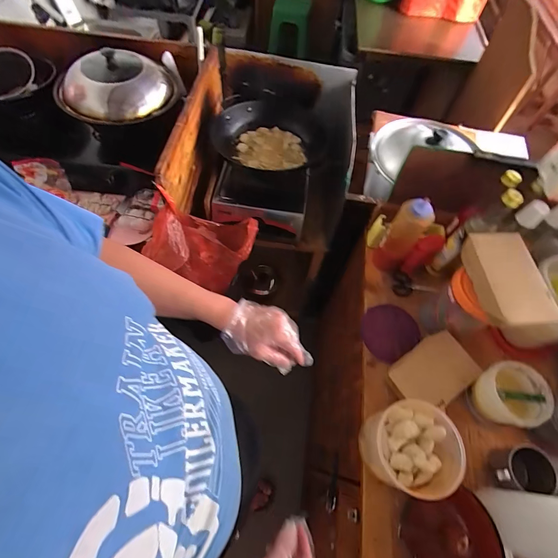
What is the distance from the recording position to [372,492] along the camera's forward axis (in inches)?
23.02

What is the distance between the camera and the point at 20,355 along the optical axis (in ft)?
0.618

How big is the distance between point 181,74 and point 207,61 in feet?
0.488

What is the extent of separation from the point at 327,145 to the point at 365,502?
35.29 inches

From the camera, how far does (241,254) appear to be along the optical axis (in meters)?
0.817

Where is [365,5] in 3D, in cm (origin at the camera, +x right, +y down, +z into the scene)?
(48.2, -152.9, 174.4)

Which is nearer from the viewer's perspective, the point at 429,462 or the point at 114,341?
the point at 114,341

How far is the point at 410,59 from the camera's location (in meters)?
1.592

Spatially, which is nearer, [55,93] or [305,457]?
[55,93]

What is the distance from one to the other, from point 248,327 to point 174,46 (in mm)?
1018

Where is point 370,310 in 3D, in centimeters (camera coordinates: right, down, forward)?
(22.3, 7.7, 76.4)

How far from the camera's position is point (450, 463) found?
1.846ft

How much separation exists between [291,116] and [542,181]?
67.6 centimetres

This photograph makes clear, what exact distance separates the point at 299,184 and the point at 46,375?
747 millimetres

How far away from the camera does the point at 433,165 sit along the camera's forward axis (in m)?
0.699

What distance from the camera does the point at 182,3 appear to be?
1.890 meters

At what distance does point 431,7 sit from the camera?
1600 mm

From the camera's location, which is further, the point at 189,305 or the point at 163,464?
the point at 189,305

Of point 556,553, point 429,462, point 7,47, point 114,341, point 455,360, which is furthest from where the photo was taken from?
point 7,47

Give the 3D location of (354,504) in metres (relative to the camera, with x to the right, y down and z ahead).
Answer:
(0.155, 0.464, 0.643)

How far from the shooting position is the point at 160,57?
3.312 feet

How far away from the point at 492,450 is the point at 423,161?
0.622m

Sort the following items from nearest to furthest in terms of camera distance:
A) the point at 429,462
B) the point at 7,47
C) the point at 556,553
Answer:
the point at 556,553 → the point at 429,462 → the point at 7,47
